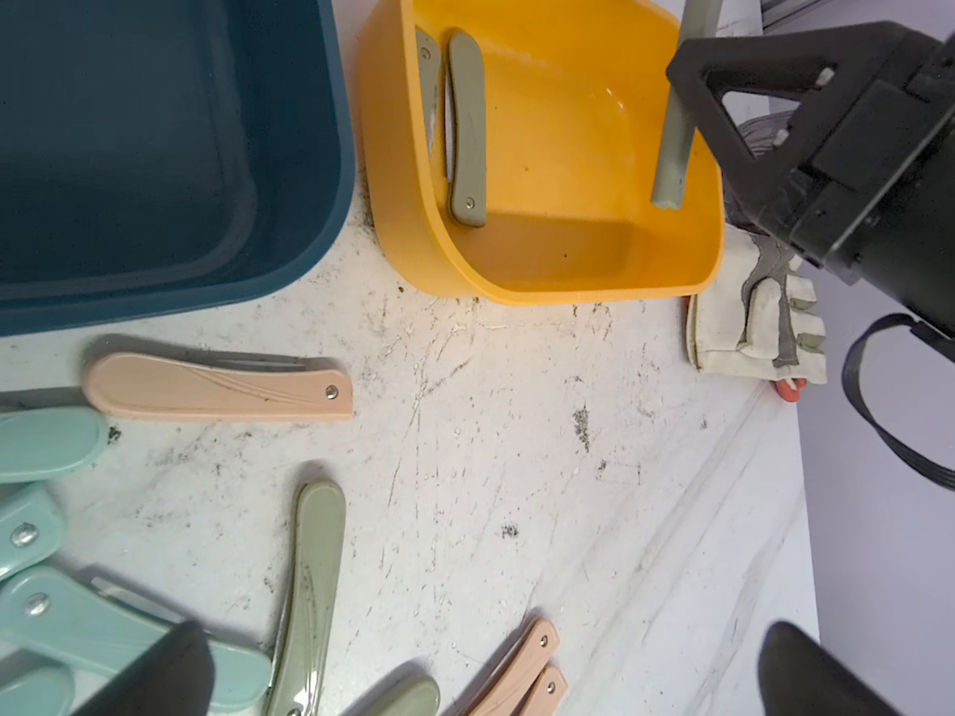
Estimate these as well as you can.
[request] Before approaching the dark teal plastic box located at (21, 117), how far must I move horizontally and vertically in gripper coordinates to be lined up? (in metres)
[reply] left 0.158, up 0.069
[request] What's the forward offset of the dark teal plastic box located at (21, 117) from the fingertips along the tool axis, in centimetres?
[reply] 13.4
